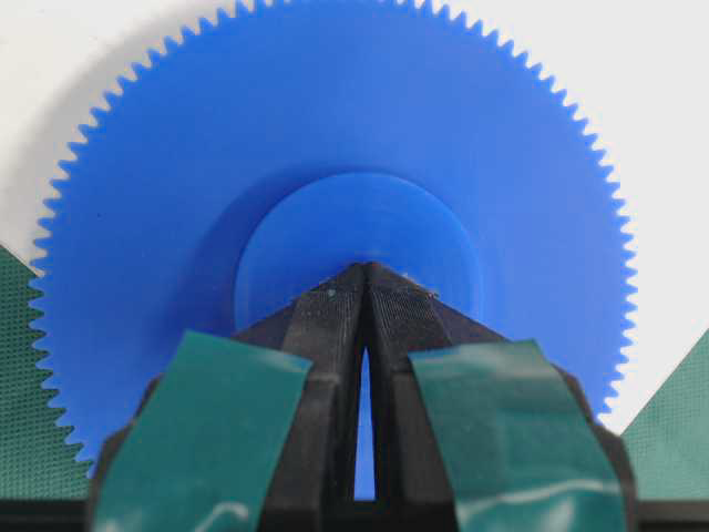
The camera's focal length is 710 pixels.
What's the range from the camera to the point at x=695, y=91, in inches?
I'd say 7.0 inches.

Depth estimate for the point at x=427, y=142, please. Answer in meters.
It's about 0.169 meters away.

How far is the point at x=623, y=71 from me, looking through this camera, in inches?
6.8 inches.

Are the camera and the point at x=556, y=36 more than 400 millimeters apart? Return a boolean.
False

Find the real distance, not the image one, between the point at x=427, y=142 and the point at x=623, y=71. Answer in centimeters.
Somewhere around 5.2 centimeters.

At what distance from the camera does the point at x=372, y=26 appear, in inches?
The camera is 6.5 inches from the point at x=372, y=26.

